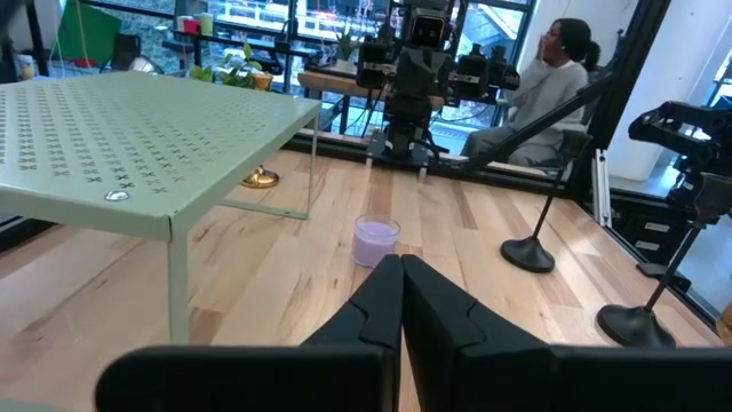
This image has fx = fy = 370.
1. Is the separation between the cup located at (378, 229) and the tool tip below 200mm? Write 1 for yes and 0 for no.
0
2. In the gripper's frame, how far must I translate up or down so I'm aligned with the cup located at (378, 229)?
down by 115mm
